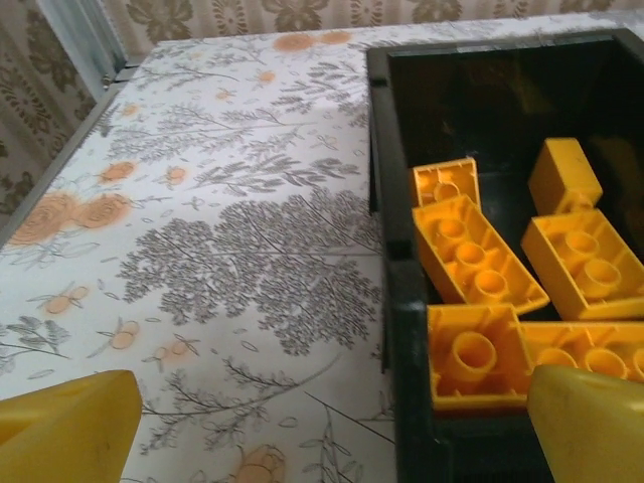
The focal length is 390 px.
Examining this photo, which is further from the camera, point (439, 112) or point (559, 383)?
point (439, 112)

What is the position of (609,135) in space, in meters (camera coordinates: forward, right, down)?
(0.177, 0.129, -0.049)

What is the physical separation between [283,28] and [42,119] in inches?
9.86

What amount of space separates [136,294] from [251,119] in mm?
159

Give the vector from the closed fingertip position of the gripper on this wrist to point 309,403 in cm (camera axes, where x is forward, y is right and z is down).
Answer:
(6.7, -0.8, 3.2)

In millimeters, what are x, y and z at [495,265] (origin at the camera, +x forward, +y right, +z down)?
(171, 74, 10)

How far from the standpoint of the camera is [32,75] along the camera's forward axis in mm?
354

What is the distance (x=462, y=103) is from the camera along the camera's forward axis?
19.6 cm

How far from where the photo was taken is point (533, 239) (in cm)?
17.9

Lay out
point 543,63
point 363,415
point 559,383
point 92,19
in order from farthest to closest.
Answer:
point 92,19 > point 543,63 > point 363,415 > point 559,383

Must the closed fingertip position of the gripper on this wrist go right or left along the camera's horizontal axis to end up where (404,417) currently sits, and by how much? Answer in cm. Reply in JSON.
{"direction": "right", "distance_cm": 1.9}

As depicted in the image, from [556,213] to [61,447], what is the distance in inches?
8.05

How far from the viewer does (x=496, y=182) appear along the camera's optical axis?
0.743 ft

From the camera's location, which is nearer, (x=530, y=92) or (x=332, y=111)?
(x=530, y=92)

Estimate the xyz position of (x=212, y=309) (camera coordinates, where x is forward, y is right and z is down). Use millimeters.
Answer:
(194, -56, 33)

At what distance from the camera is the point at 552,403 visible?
84 mm

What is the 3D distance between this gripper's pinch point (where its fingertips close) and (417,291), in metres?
0.031

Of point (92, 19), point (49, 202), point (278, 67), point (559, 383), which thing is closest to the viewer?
point (559, 383)

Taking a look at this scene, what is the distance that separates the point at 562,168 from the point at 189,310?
0.194 meters

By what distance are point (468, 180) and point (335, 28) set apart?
0.287 metres

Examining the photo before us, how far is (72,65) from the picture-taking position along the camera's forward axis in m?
0.403

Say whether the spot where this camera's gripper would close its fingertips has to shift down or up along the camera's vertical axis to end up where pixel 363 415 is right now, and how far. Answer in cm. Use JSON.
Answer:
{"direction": "down", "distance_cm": 3.5}

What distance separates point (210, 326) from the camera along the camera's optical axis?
18.8 centimetres

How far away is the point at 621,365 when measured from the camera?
5.37 inches

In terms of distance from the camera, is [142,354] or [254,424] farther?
[142,354]

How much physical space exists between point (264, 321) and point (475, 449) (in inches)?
4.28

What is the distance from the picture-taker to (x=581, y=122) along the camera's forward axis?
19.6 cm
